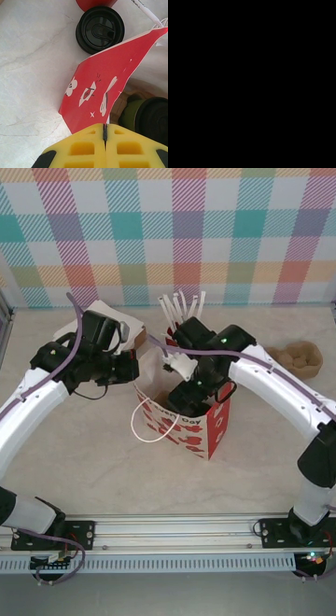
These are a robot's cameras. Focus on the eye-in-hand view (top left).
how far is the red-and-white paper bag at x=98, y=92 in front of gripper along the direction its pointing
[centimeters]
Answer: Approx. 7 centimeters.
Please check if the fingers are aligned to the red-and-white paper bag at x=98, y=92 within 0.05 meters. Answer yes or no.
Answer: Yes.
